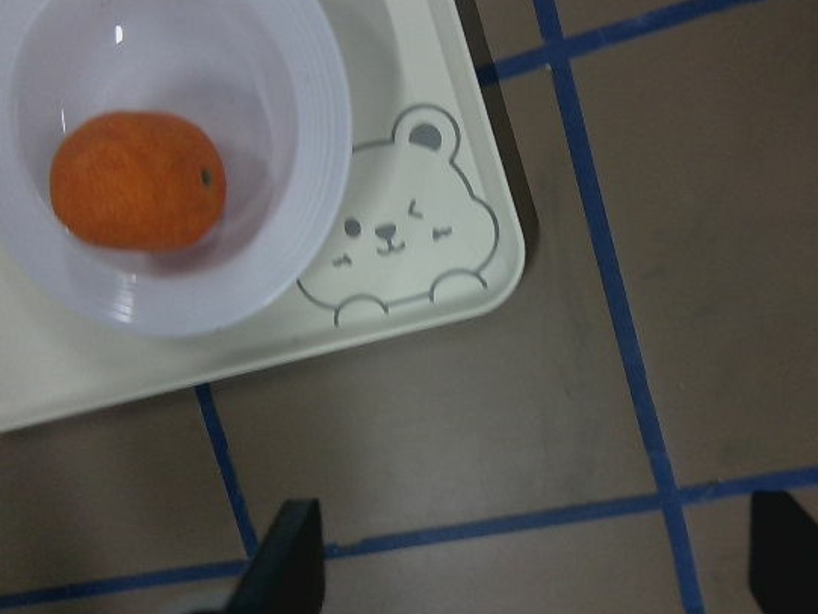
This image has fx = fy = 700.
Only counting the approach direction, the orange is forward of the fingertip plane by 16.1 centimetres.
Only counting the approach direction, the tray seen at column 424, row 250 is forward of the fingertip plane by 21.2 centimetres.
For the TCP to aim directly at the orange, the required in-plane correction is 16.4 centimetres left and 7.4 centimetres up.
